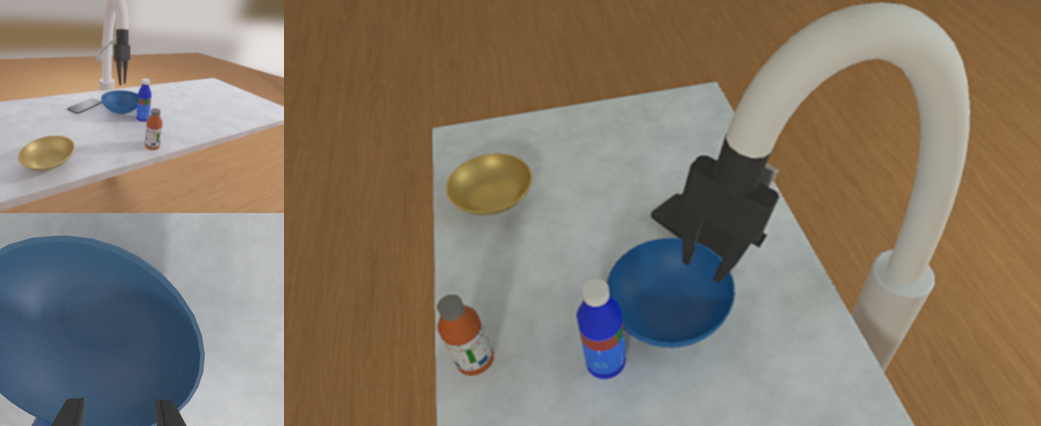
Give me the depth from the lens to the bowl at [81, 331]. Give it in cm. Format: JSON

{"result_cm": 23.2}

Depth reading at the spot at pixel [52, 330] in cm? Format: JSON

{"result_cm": 23.3}

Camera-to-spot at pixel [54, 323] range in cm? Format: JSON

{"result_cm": 22.9}

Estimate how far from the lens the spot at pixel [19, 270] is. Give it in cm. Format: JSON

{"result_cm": 17.7}

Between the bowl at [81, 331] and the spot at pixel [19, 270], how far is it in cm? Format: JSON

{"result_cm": 8.0}

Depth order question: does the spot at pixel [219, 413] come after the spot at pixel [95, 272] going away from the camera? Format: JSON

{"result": true}

